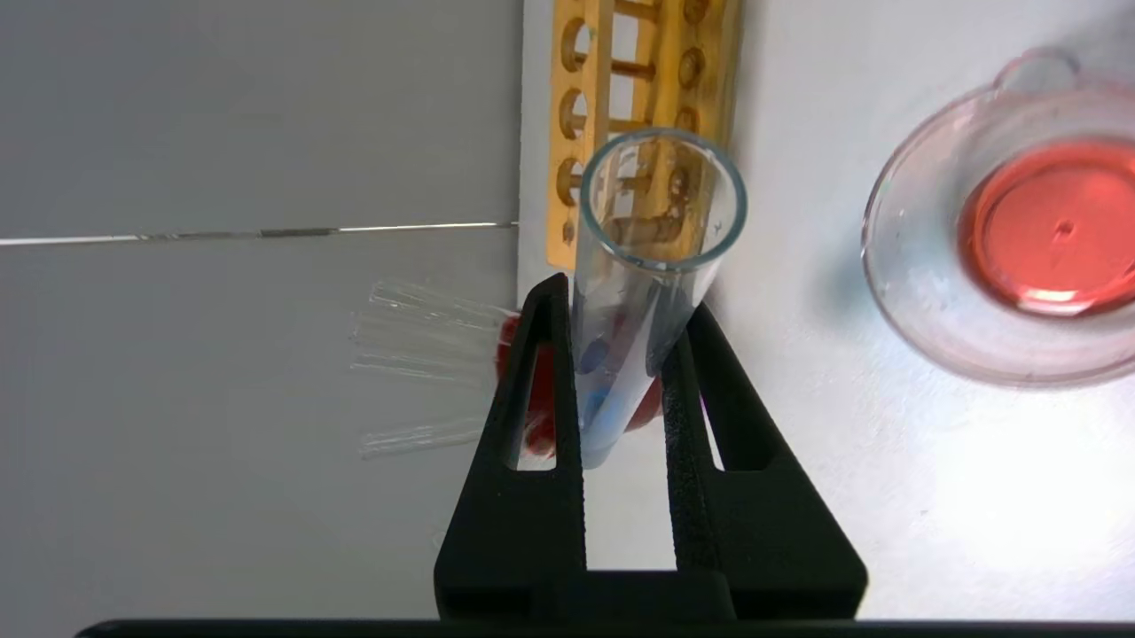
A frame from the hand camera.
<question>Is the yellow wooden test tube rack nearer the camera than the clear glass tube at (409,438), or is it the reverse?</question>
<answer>The yellow wooden test tube rack</answer>
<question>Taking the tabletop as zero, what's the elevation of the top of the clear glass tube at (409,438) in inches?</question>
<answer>5.3 inches</answer>
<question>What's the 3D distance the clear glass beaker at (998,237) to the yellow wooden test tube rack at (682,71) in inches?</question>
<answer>6.5 inches</answer>
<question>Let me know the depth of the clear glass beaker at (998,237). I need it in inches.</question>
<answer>7.9 inches</answer>
